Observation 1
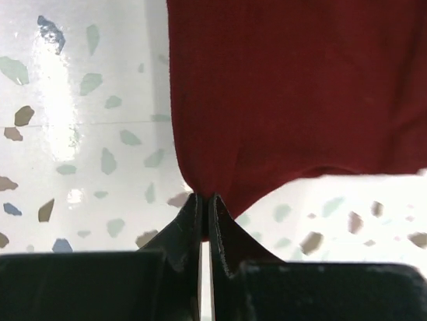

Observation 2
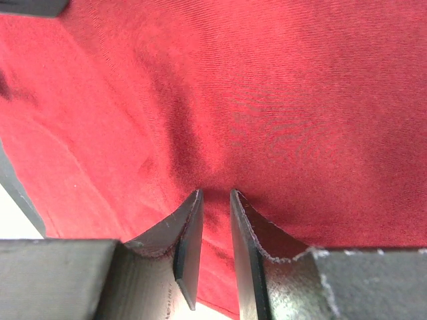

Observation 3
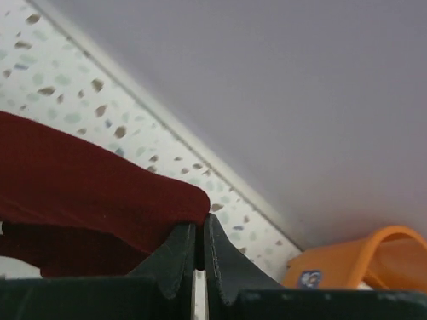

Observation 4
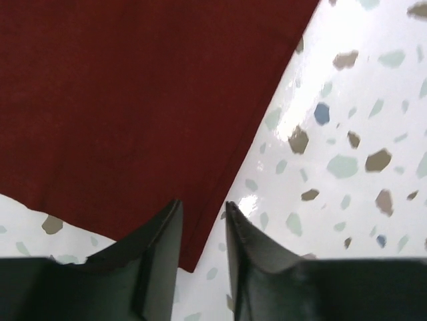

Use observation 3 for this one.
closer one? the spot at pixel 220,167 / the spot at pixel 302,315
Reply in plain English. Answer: In the comparison between the spot at pixel 220,167 and the spot at pixel 302,315, the closer to the camera is the spot at pixel 302,315.
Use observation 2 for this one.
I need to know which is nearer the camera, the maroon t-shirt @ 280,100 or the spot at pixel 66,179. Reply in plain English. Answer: Depth-wise, of the maroon t-shirt @ 280,100 and the spot at pixel 66,179, the nearer is the maroon t-shirt @ 280,100.
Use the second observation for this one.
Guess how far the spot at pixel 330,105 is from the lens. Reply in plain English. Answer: The camera depth at the spot at pixel 330,105 is 4.0 inches.
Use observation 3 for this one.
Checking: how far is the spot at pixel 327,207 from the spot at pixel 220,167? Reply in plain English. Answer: Measured point to point, the spot at pixel 327,207 and the spot at pixel 220,167 are 6.8 inches apart.
